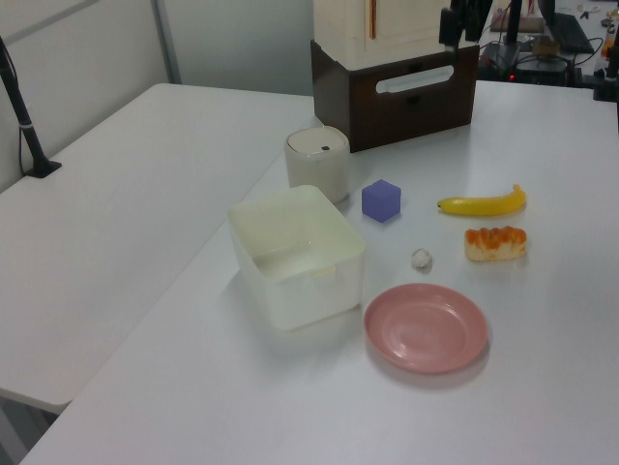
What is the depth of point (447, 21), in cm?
99.3
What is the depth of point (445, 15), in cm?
99.0
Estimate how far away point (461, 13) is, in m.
1.007
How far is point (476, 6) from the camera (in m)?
1.032
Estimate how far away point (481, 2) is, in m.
1.074
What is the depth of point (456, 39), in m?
1.022
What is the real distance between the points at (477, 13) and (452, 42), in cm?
10.0
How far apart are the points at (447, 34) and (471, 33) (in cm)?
10.1
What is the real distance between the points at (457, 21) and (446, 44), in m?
0.050
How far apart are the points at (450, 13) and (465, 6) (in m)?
0.049
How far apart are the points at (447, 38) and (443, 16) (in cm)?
4.1
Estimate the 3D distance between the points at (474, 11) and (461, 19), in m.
0.050
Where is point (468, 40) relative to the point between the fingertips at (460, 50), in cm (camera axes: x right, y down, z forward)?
2.1, -2.8, 2.6
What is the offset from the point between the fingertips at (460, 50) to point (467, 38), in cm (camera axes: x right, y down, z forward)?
1.9, -3.1, 2.4
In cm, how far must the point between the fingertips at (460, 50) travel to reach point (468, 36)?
4.4
